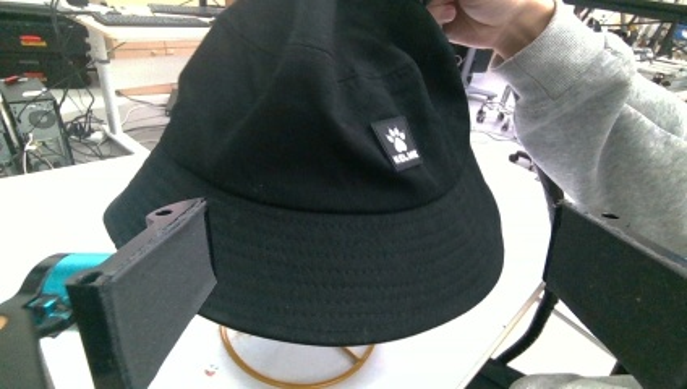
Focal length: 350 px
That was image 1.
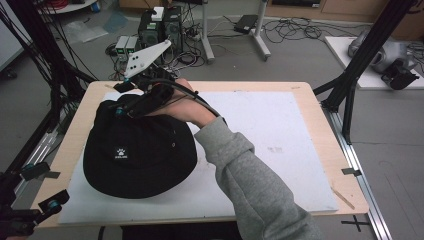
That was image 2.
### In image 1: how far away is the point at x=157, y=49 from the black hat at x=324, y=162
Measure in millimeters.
~2160 millimeters

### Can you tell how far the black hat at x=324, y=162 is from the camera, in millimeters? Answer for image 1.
~180 millimeters

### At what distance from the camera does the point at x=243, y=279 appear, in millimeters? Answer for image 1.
~172 millimeters

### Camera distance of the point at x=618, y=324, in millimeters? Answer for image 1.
~71 millimeters

